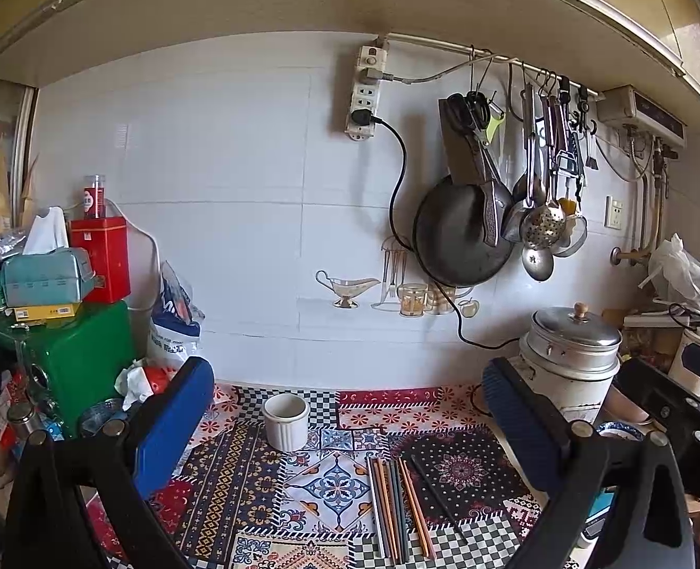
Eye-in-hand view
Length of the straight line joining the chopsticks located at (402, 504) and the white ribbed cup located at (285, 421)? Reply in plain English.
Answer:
The straight-line distance between the chopsticks located at (402, 504) and the white ribbed cup located at (285, 421) is 0.259 meters.
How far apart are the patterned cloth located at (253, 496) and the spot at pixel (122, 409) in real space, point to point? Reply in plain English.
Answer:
The 3D distance between the patterned cloth located at (253, 496) and the spot at pixel (122, 409) comes to 0.313 meters.
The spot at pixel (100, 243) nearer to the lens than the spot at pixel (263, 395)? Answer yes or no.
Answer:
yes
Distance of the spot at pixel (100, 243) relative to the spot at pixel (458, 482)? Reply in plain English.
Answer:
The Euclidean distance from the spot at pixel (458, 482) to the spot at pixel (100, 243) measures 0.871 meters.
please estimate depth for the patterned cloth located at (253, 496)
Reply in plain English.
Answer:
The camera sees the patterned cloth located at (253, 496) at a depth of 0.446 meters.
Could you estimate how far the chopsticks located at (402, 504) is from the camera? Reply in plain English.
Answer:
The depth at the chopsticks located at (402, 504) is 0.451 meters.
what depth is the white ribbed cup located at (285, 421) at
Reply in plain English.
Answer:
The range from the camera to the white ribbed cup located at (285, 421) is 0.541 meters.
